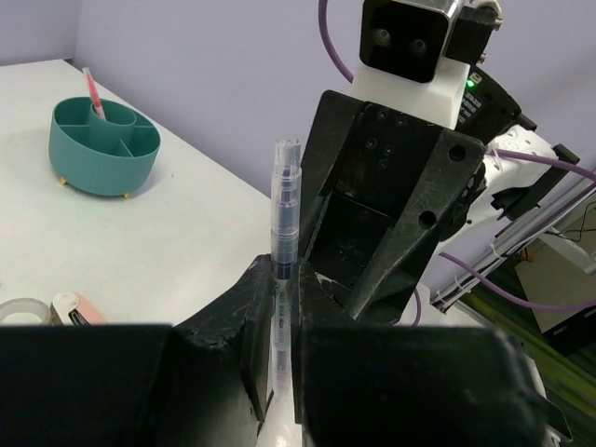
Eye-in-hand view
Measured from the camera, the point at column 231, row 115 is 78.0 cm away.
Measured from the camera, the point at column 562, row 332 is 291.9 cm away.
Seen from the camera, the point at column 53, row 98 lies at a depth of 67.2 cm.
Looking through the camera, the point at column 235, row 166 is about 83.6 cm away.
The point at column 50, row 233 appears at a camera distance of 48.0 cm.
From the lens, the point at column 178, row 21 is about 71.4 cm away.
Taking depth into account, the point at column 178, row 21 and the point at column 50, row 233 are 48.3 cm apart.
